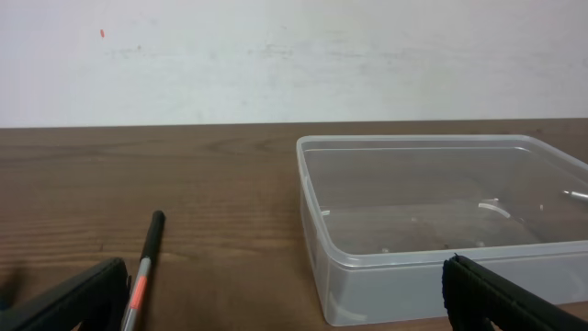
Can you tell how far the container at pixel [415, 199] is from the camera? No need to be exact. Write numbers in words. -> Four hundred four millimetres
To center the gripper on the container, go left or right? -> Right
